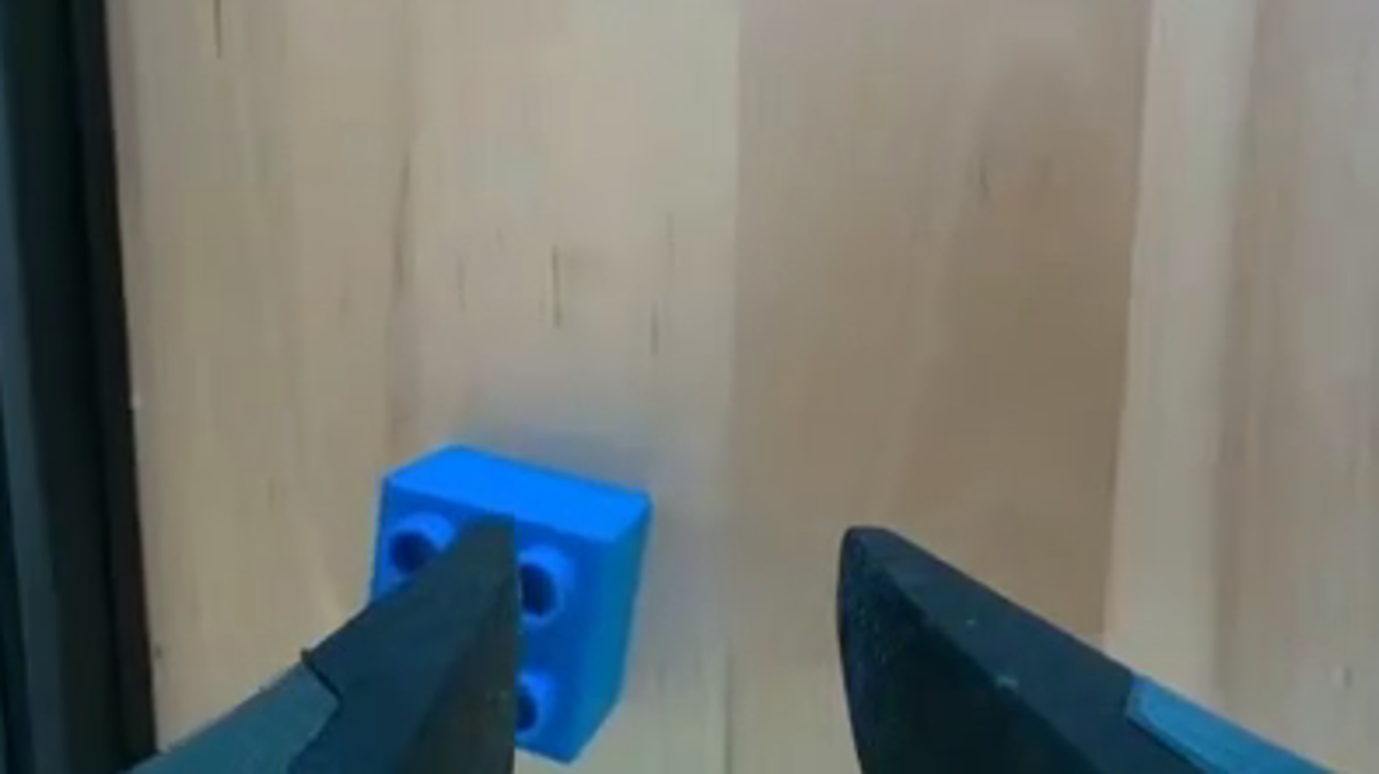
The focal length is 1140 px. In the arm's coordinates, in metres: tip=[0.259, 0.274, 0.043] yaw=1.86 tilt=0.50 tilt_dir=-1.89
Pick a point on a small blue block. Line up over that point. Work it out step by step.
Small blue block: pixel (582, 520)
Spot straight below the gripper: (792, 504)
Offset right in the image ≈ -0.022 m
Offset up in the image ≈ -0.001 m
Image right, in the arm's axes = (cos(yaw), sin(yaw)) = (cos(1.86), sin(1.86)) = (-0.285, 0.958)
Image up, in the arm's axes = (-sin(yaw), cos(yaw)) = (-0.958, -0.285)
Move = offset right × image right + offset up × image up = -0.022 × (-0.285, 0.958) + (-0.001) × (-0.958, -0.285) = (0.007, -0.021) m
Goal = tip + move = (0.259, 0.274) + (0.007, -0.021) = (0.266, 0.253) m
Distance to move = √(0.007² + (-0.021)²) = 0.022 m
Lined up before the move (within 0.02 m)? 0.022 ≥ 0.02, so no
